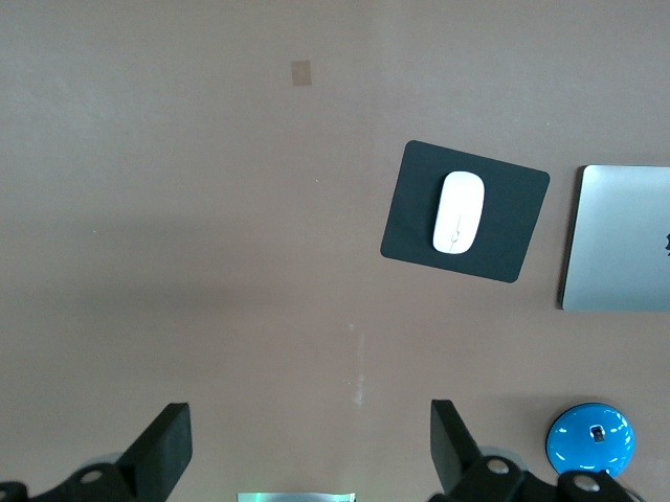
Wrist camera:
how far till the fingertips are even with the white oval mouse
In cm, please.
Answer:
38.9 cm
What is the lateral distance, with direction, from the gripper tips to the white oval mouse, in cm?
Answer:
right: 17.3 cm
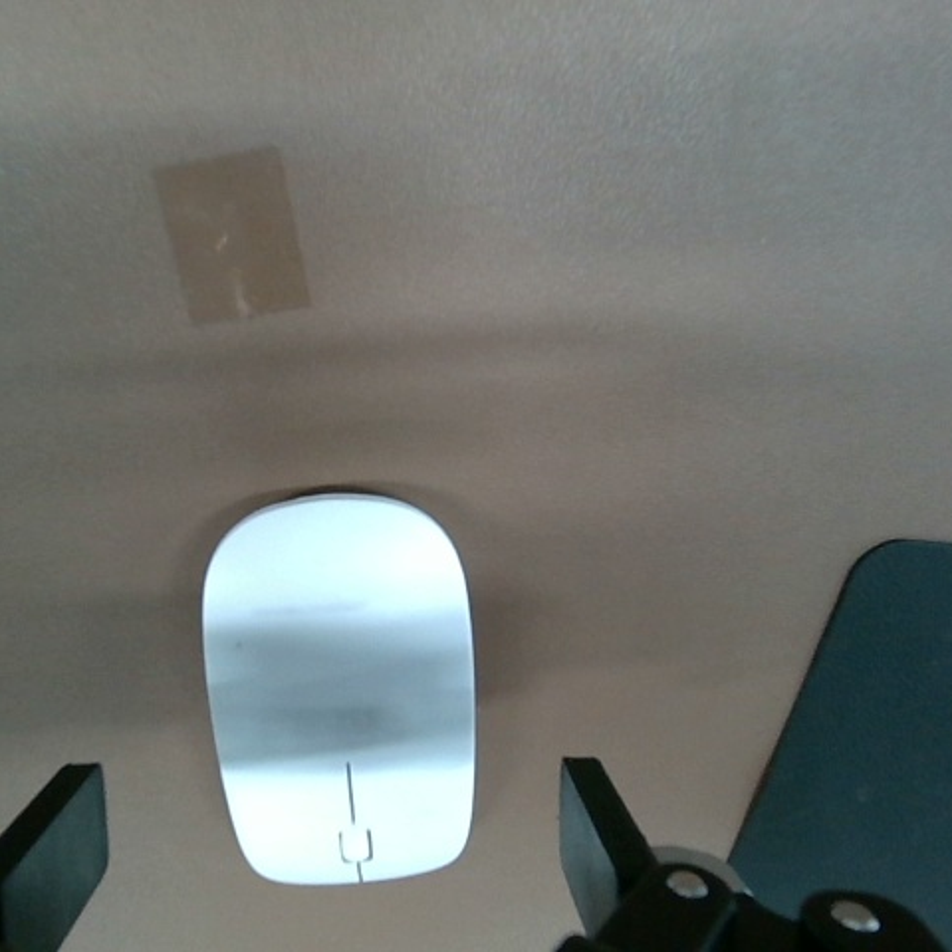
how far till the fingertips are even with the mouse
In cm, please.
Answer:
1.1 cm
